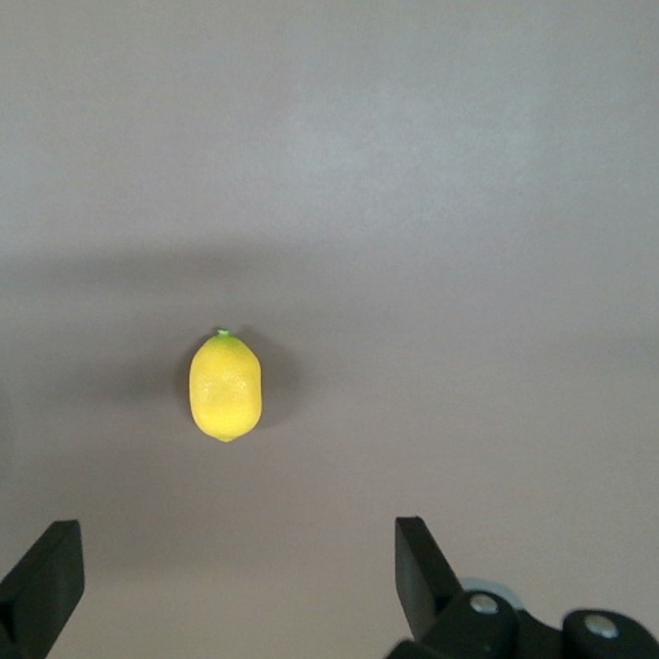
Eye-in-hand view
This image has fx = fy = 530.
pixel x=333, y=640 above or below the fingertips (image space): below
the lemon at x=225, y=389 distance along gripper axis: 0.25 m
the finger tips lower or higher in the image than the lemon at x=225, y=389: lower
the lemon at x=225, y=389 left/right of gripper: left
